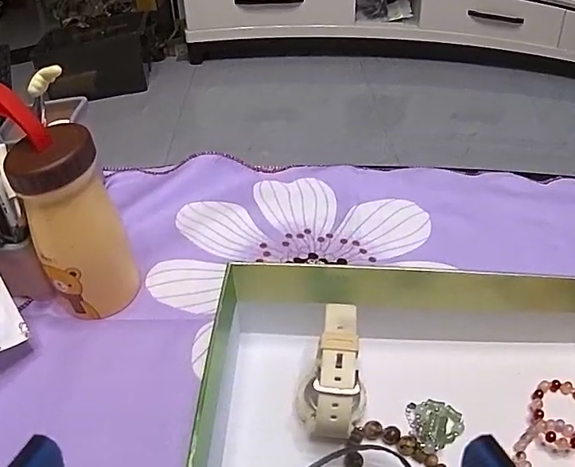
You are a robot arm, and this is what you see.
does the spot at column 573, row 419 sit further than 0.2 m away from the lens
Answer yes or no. yes
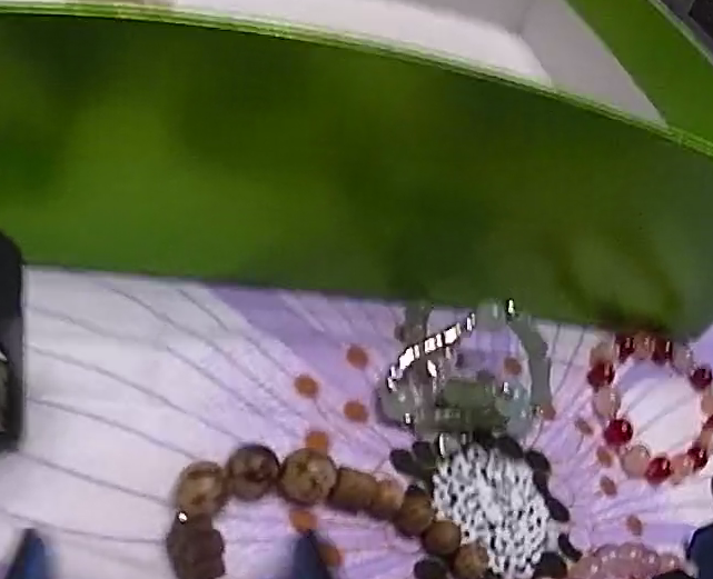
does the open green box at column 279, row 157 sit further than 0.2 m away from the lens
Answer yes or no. no
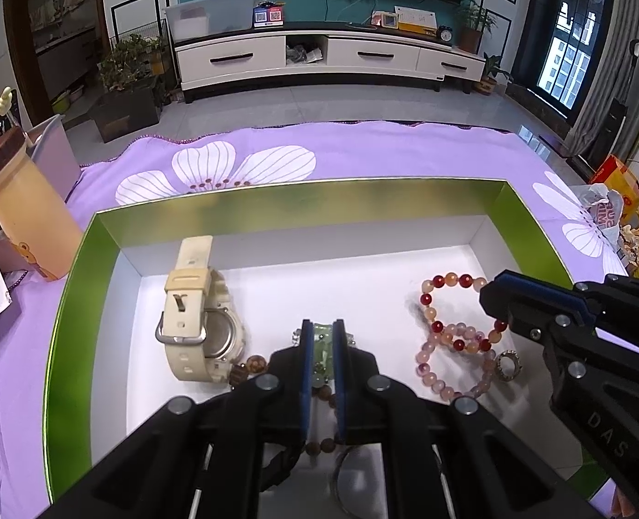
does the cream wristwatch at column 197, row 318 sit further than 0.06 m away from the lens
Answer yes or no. yes
